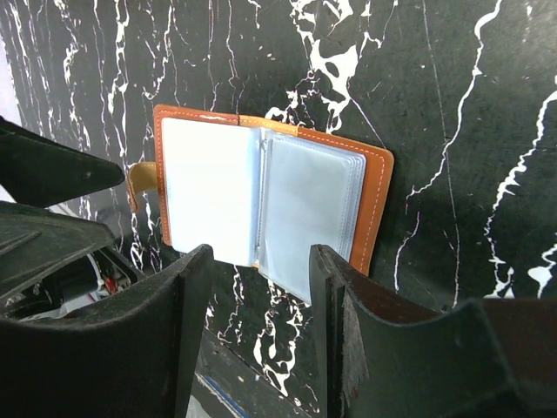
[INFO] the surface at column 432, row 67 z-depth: 13.8 cm
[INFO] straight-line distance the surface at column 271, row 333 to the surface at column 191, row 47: 21.3 cm
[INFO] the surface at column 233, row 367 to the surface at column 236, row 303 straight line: 7.8 cm
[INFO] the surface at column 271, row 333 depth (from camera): 25.8 cm
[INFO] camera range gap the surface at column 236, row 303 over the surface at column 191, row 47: 4.7 cm
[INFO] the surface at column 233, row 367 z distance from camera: 31.6 cm
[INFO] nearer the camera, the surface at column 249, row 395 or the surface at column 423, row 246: the surface at column 423, row 246
